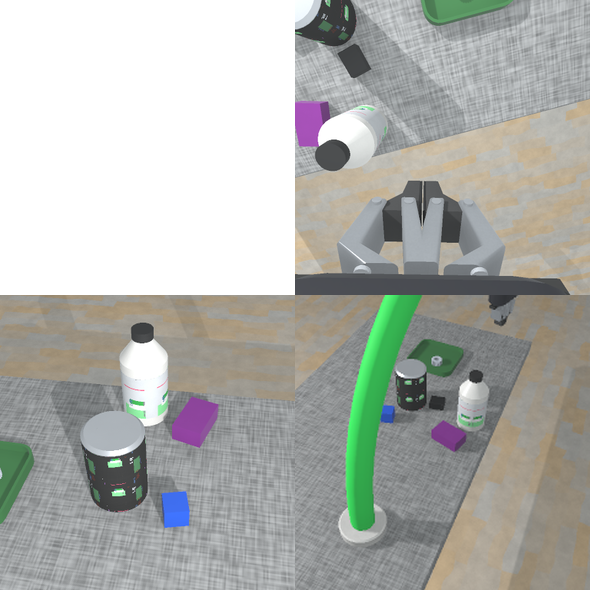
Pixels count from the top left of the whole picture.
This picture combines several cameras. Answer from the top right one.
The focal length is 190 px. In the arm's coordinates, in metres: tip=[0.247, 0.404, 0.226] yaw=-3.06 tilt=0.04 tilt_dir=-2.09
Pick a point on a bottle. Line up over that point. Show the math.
Bottle: pixel (351, 138)
Spot straight below the gripper: (421, 120)
Error right in the image ≈ -0.077 m
Error up in the image ≈ 0.002 m
Image right, in the arm's axes = (cos(yaw), sin(yaw)) = (cos(-3.06), sin(-3.06)) = (-0.997, -0.082)
Image up, in the arm's axes = (-sin(yaw), cos(yaw)) = (0.082, -0.997)
Move = error right × image right + error up × image up = -0.077 × (-0.997, -0.082) + 0.002 × (0.082, -0.997) = (0.077, 0.004) m
Target = tip + move = (0.247, 0.404) + (0.077, 0.004) = (0.324, 0.408) m
Length of the move = √(0.077² + 0.004²) = 0.077 m
Lined up before moving (within 0.02 m)? 0.077 ≥ 0.02, so no
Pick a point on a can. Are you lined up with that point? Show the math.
Can: pixel (310, 18)
Spot straight below the gripper: (421, 120)
Error right in the image ≈ -0.108 m
Error up in the image ≈ 0.116 m
Image right, in the arm's axes = (cos(yaw), sin(yaw)) = (cos(-3.06), sin(-3.06)) = (-0.997, -0.082)
Image up, in the arm's axes = (-sin(yaw), cos(yaw)) = (0.082, -0.997)
Move = error right × image right + error up × image up = -0.108 × (-0.997, -0.082) + 0.116 × (0.082, -0.997) = (0.117, -0.107) m
Target = tip + move = (0.247, 0.404) + (0.117, -0.107) = (0.364, 0.297) m
Length of the move = √(0.117² + (-0.107)²) = 0.159 m
Lined up (within 0.02 m)? 0.159 ≥ 0.02, so no
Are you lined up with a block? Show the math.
Block: pixel (354, 61)
Spot straight below the gripper: (421, 120)
Error right in the image ≈ -0.097 m
Error up in the image ≈ 0.086 m
Image right, in the arm's axes = (cos(yaw), sin(yaw)) = (cos(-3.06), sin(-3.06)) = (-0.997, -0.082)
Image up, in the arm's axes = (-sin(yaw), cos(yaw)) = (0.082, -0.997)
Move = error right × image right + error up × image up = -0.097 × (-0.997, -0.082) + 0.086 × (0.082, -0.997) = (0.104, -0.078) m
Target = tip + move = (0.247, 0.404) + (0.104, -0.078) = (0.351, 0.326) m
Length of the move = √(0.104² + (-0.078)²) = 0.130 m
Lined up (within 0.02 m)? 0.130 ≥ 0.02, so no
